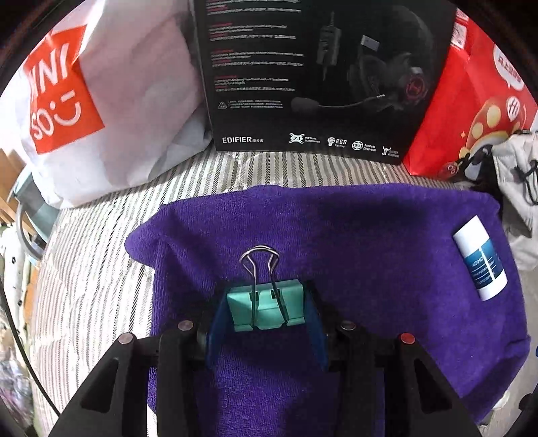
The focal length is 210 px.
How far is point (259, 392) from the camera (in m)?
0.09
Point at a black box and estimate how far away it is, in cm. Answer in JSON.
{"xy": [322, 76], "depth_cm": 12.4}
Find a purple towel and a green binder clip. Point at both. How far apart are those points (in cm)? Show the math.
Purple towel: pixel (378, 251), depth ≈ 13.7 cm
Green binder clip: pixel (269, 305), depth ≈ 10.7 cm
Gap in the image plane ≈ 8.5 cm
Depth gap = 13.7 - 10.7 = 3.0 cm
Straight-line distance = √(gap in the image plane² + depth gap²) = √(8.5² + 3.0²) = 9.0 cm
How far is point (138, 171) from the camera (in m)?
0.15
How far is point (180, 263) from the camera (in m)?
0.11
